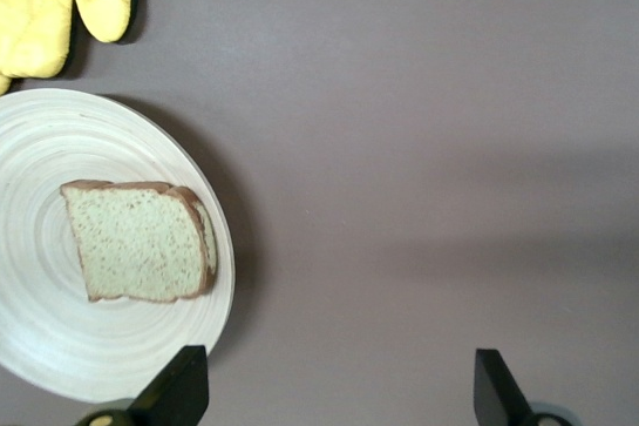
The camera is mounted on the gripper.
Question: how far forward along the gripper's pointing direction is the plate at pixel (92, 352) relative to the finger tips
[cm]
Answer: 27.6

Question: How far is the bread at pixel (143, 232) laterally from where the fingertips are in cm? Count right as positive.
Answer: -19.0

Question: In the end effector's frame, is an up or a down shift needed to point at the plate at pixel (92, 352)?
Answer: down

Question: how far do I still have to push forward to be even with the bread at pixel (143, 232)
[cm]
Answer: 23.6

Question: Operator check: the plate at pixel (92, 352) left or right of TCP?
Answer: left

